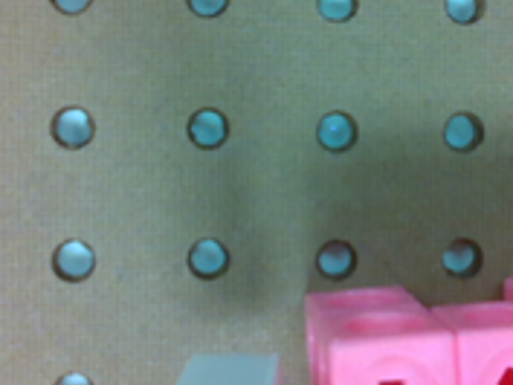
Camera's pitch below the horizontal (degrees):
85
